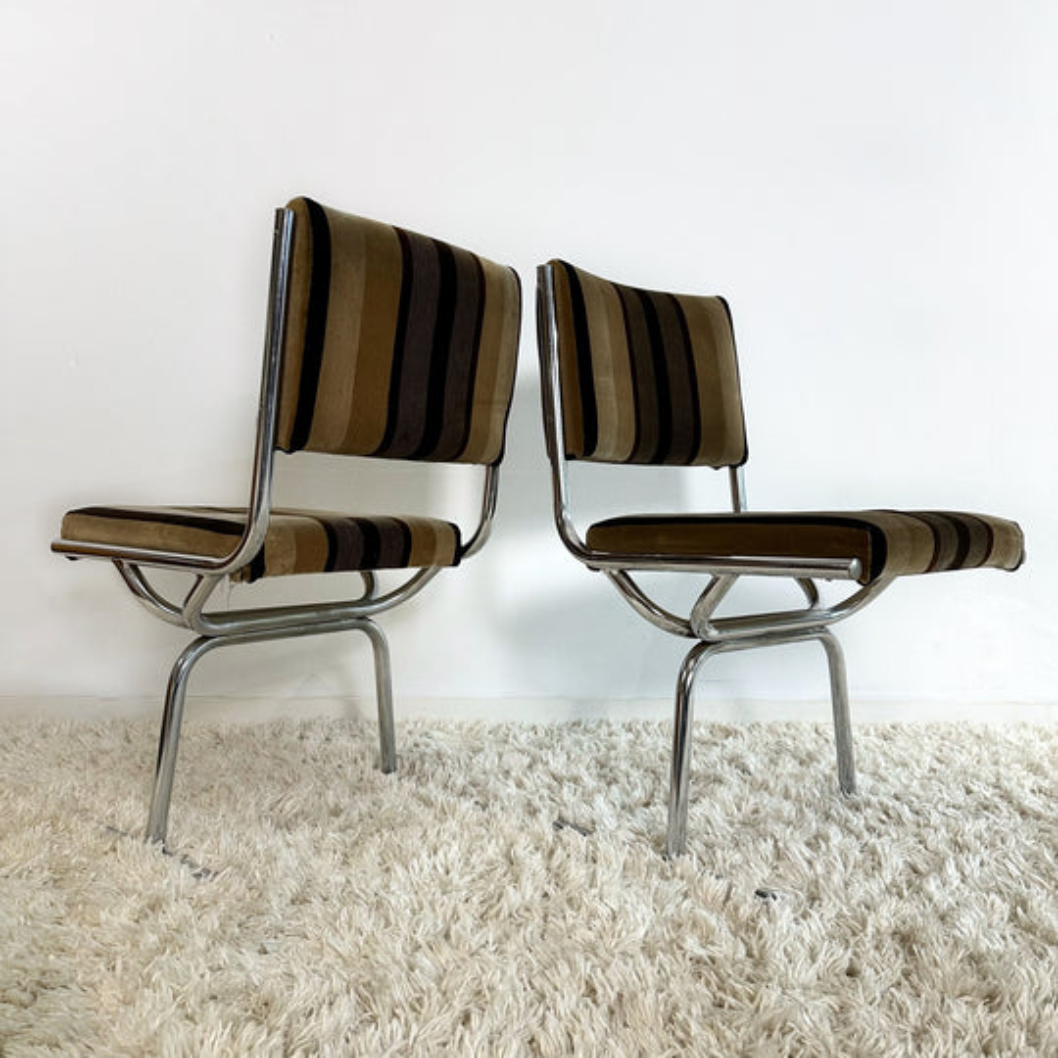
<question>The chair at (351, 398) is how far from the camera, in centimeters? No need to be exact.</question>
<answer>162 centimeters</answer>
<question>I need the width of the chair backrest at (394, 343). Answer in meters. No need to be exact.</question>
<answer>0.42 meters</answer>
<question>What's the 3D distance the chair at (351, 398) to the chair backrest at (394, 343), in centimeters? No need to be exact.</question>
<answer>10 centimeters</answer>
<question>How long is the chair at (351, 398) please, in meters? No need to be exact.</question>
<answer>0.82 meters</answer>
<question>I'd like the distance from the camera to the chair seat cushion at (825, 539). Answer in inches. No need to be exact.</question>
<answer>58 inches</answer>
